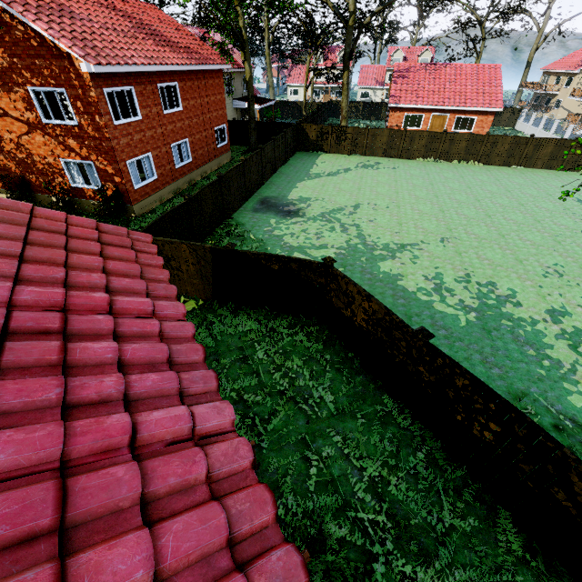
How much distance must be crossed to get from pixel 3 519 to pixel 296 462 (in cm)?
535

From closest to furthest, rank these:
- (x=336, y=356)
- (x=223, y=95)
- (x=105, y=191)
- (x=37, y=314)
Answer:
1. (x=37, y=314)
2. (x=336, y=356)
3. (x=105, y=191)
4. (x=223, y=95)

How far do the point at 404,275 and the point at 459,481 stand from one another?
25.1 feet

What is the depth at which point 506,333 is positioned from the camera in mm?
9734

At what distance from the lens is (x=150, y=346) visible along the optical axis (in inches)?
140

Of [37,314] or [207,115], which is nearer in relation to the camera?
[37,314]

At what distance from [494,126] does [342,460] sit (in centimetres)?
5308

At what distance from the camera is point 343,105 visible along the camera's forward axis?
3153 cm

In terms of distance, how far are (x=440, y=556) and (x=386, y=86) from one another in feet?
228

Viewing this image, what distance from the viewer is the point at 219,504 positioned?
2.38 m

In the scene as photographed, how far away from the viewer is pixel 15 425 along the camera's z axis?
228cm

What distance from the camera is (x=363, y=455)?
636cm

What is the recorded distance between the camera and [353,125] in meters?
42.0

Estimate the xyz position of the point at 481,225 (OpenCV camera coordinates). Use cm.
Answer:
(1044, -356, 1595)

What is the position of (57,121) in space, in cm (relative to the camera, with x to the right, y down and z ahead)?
(-1097, -798, 1369)

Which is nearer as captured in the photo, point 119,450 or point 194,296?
point 119,450

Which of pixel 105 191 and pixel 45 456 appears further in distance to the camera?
pixel 105 191

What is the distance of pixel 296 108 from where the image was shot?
1741 inches

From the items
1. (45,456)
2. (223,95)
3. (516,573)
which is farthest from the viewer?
(223,95)

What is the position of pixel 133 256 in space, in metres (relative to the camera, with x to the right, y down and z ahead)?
(-2.90, -0.63, 5.35)

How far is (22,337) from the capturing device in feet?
9.75

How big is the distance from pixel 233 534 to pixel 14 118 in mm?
20437

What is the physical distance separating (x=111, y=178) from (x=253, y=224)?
24.6 feet
